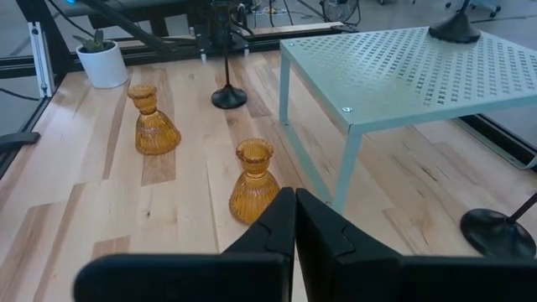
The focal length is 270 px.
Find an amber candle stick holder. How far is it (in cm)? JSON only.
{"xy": [256, 190], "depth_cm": 30.6}
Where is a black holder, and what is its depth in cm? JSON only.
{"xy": [495, 234], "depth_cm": 29.3}
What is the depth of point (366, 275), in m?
0.045
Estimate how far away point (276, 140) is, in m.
0.435
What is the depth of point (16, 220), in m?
0.321
